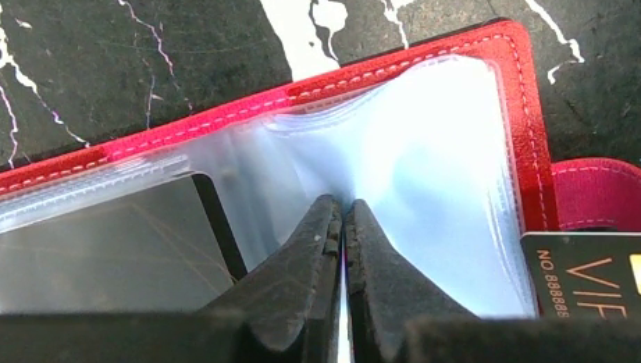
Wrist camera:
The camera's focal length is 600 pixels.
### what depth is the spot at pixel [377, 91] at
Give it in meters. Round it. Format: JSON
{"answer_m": 0.14}

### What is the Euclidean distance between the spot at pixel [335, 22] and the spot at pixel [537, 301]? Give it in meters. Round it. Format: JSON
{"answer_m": 0.08}

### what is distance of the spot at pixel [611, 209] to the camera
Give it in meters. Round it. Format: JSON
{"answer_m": 0.16}

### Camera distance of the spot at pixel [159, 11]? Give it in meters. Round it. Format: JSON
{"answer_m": 0.13}

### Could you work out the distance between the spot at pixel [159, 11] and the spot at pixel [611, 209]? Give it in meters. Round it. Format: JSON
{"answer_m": 0.12}

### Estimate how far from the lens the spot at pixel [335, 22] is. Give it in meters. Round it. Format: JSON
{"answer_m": 0.13}

